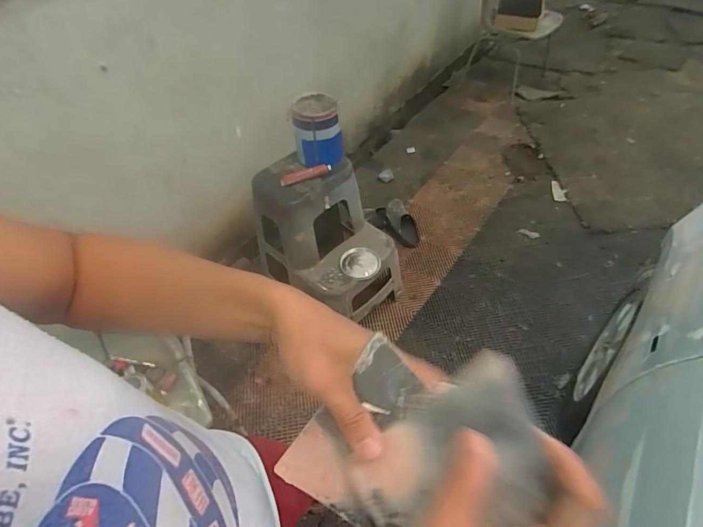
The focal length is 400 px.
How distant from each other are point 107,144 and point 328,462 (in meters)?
1.335

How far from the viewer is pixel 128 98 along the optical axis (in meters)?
1.283

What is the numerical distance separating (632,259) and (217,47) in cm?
193.9

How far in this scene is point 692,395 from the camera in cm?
61.9

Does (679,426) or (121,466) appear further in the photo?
(679,426)

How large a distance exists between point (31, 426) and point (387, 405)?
21.3 centimetres

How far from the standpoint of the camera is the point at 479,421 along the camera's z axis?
0.865 ft

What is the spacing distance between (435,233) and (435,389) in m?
1.792

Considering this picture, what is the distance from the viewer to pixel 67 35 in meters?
1.076

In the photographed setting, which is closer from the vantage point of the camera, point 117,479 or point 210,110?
point 117,479

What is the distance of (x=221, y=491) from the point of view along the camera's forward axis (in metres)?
0.363

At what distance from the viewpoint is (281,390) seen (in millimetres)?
1477

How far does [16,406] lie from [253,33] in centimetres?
165.0

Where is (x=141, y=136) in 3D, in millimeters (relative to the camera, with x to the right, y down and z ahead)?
(-711, -431, 1364)

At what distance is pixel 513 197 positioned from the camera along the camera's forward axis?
2.113 metres

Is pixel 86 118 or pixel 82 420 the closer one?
pixel 82 420

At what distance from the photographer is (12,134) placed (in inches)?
43.12

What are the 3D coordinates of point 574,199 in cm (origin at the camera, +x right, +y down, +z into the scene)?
(116.1, -33.2, 204.1)

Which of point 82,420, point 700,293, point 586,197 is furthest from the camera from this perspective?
point 586,197

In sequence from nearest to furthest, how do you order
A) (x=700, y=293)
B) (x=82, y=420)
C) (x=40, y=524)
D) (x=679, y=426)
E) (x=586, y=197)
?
(x=40, y=524) < (x=82, y=420) < (x=679, y=426) < (x=700, y=293) < (x=586, y=197)

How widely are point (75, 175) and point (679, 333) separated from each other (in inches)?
63.32

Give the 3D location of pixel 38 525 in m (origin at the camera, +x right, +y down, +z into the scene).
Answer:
(-0.157, 0.132, 0.204)

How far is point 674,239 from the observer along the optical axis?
3.322 feet
